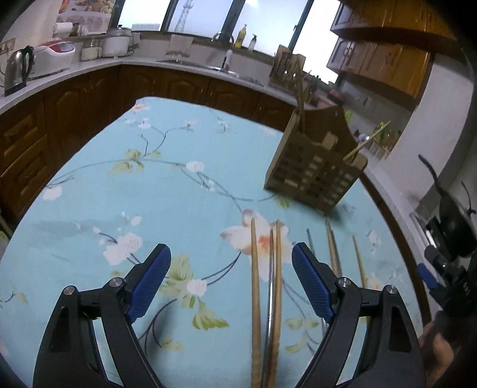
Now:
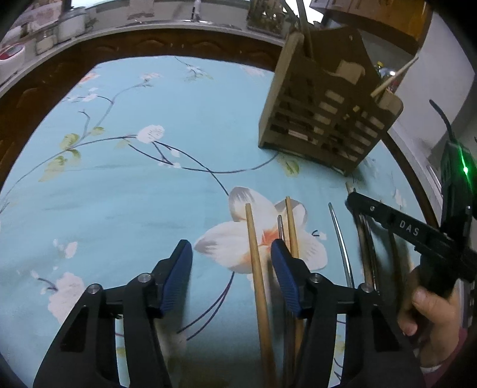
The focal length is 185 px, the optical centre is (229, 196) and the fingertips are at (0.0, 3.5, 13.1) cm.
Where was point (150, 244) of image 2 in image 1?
[191, 228]
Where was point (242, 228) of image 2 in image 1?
[247, 230]
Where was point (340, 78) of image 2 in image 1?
[319, 146]
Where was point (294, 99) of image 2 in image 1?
[290, 159]
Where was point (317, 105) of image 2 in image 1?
[304, 164]
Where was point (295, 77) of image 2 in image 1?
[291, 145]
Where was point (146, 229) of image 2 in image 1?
[190, 219]
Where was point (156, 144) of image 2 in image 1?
[199, 174]
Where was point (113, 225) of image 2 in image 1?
[168, 213]
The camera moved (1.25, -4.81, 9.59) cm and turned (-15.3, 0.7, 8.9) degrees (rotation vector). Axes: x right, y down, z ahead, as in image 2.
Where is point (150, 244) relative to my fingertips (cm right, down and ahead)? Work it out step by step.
Same point in image 1: (191, 228)
Lens distortion: small
Without the rotation = (191, 228) rotated by (15.3, -0.7, -8.9) degrees = (191, 184)
Shift in y = 184 - 244 = -60 px
Pixels from centre = 184 - 196 = -12 px
Depth = (focal length · move down - pixels from centre · move ahead) / shift = (185 · (-4.81) - (-12) · 9.59) / (-60) = (-889.85 - (-115.08)) / (-60) = -774.77 / (-60) = 12.9 cm
Right of the camera ≈ -6.1 cm
Down from the camera ≈ 3.7 cm
From the fingertips = (right, down, depth) - fingertips = (-6.1, 3.7, 12.9) - (0.0, 3.5, 13.1) = (-6.1, 0.2, -0.2) cm
Is that point where the fingertips would close? no
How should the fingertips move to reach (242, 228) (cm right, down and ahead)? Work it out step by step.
Same point in image 1: (247, 230)
Lens distortion: small
Without the rotation = (247, 230) rotated by (15.3, -0.7, -8.9) degrees = (246, 177)
Shift in y = 177 - 228 = -51 px
Pixels from centre = 177 - 196 = -19 px
Depth = (focal length · move down - pixels from centre · move ahead) / shift = (185 · (-4.81) - (-19) · 9.59) / (-51) = (-889.85 - (-182.21)) / (-51) = -707.64 / (-51) = 13.9 cm
Right of the camera = (x - centre x) · depth / focal length = (242 - 229) · 13.9 / 185 = 1.0 cm
Down from the camera = (y - centre y) · depth / focal length = (228 - 196) · 13.9 / 185 = 2.4 cm
From the fingertips = (right, down, depth) - fingertips = (1.0, 2.4, 13.9) - (0.0, 3.5, 13.1) = (1.0, -1.1, 0.8) cm
Is that point where the fingertips would close? maybe
